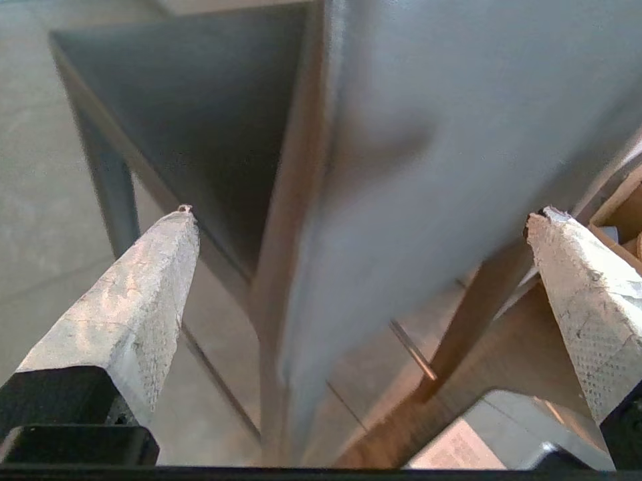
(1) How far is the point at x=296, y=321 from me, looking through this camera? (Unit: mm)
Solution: 217 millimeters.
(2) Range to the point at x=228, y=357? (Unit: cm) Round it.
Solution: 83 centimeters.
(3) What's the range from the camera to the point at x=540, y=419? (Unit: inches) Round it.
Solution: 21 inches.
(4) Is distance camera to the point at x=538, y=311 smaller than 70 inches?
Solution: Yes.
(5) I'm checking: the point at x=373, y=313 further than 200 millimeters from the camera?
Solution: Yes.
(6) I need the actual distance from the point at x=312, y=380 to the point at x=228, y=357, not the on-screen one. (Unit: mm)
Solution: 577 millimeters.
